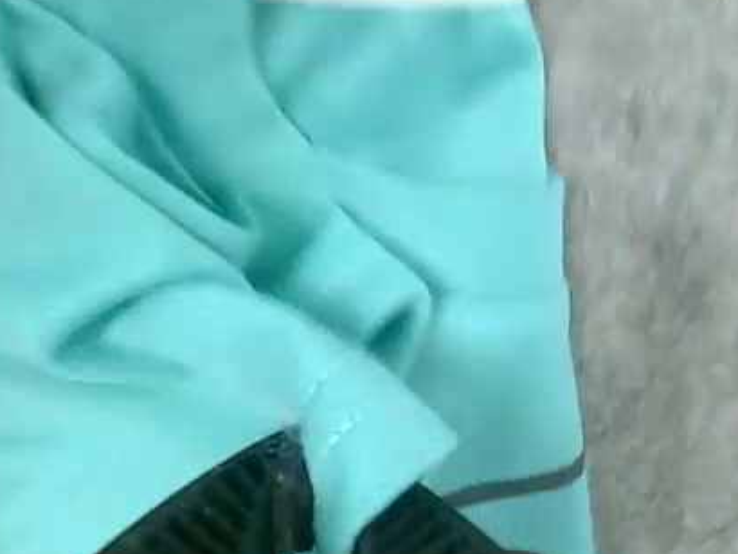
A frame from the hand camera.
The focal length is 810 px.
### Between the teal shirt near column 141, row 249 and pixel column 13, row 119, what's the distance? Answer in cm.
2.7

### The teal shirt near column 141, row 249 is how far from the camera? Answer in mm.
130

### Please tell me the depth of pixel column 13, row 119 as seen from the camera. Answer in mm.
128

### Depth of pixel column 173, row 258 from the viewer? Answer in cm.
13.1

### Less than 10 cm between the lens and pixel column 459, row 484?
No.

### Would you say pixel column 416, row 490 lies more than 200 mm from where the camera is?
No.

